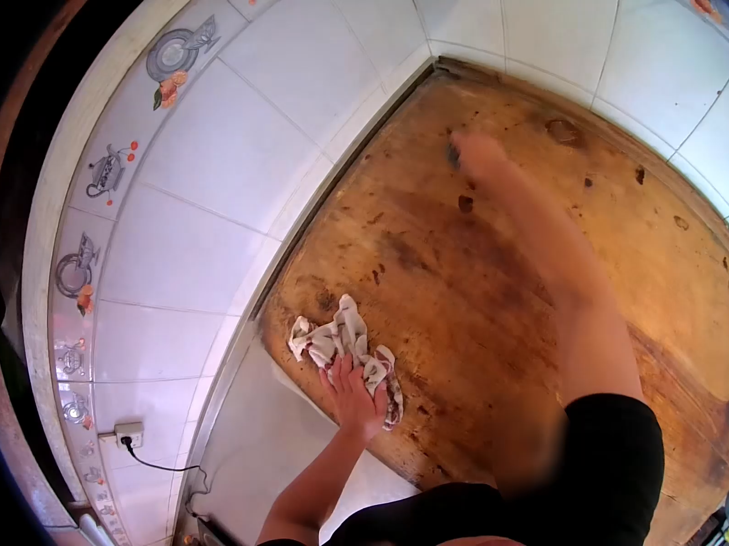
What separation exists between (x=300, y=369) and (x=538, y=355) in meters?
0.44

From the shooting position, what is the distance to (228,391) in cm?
64.9

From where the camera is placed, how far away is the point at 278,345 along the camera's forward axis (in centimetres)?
56.5

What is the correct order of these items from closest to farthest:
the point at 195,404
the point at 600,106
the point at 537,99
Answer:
the point at 600,106 < the point at 537,99 < the point at 195,404

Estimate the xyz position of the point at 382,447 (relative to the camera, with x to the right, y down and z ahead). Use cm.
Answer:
(2.5, 31.4, 43.4)

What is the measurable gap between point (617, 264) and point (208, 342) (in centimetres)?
84.9

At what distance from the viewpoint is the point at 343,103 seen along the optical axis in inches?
18.77

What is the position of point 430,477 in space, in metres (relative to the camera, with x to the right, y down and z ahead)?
(0.108, 0.369, 0.394)

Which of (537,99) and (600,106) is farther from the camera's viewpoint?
(537,99)

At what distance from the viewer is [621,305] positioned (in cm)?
31.4

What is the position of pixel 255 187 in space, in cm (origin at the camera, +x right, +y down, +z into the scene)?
(-20.0, -15.4, 46.3)

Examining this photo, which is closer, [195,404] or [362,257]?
[362,257]

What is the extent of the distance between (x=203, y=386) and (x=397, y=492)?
0.54m

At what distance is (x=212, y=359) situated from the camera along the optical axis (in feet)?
1.93

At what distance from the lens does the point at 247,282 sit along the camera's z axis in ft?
1.87

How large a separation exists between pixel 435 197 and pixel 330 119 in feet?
0.84

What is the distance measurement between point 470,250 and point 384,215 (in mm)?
171

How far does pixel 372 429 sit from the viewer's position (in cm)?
41.4

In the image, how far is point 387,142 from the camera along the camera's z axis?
540 mm

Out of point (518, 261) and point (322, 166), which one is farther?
point (322, 166)

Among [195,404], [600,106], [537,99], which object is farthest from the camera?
[195,404]

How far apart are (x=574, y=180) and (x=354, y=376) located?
1.731 feet

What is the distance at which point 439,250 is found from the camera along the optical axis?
461 mm
